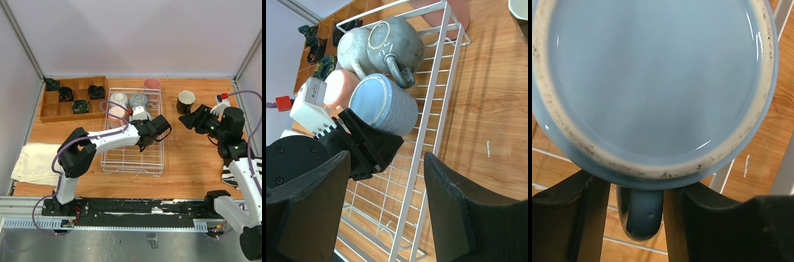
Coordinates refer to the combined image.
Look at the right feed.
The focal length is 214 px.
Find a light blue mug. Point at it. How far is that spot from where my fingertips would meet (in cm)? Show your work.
Where the fingertips would meet: at (635, 159), depth ~ 14.9 cm
Light blue mug: at (655, 82), depth ~ 8.0 cm
Forward = object depth - fingertip depth = 8.0 - 14.9 = -6.9 cm
Right of the fingertips ~ 0.8 cm
Down from the fingertips ~ -3.7 cm
Total distance = sqrt(forward**2 + right**2 + down**2) = sqrt((-6.9)**2 + 0.8**2 + (-3.7)**2) = 7.9 cm
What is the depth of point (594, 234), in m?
0.091
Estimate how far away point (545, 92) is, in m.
0.074
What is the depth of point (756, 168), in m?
0.241
